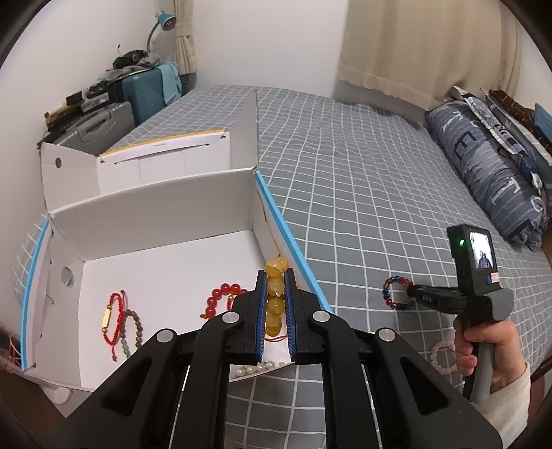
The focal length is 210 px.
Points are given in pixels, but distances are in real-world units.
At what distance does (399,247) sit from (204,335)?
0.404 meters

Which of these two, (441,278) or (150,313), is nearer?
(150,313)

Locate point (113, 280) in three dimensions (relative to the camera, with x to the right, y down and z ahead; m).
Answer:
(-0.255, 0.085, 0.257)

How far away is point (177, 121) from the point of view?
0.745 meters

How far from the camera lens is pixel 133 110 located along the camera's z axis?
0.723m

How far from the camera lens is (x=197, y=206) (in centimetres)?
28.6

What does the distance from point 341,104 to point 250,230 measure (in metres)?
0.991

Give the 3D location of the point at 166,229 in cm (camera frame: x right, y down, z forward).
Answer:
(-16.4, 0.4, 29.4)

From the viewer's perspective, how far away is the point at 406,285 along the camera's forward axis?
301 millimetres

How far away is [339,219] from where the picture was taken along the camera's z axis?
40.7 cm

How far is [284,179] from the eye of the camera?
491 mm

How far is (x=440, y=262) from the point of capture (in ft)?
1.118

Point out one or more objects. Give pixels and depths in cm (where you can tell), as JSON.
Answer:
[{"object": "yellow bracelet", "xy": [275, 294]}, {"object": "white box", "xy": [155, 214], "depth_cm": 26.7}]

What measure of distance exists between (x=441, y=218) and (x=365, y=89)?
0.881 metres

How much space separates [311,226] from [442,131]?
3.361ft

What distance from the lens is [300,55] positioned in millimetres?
865

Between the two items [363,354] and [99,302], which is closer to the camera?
[363,354]

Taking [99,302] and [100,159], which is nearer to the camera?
[99,302]
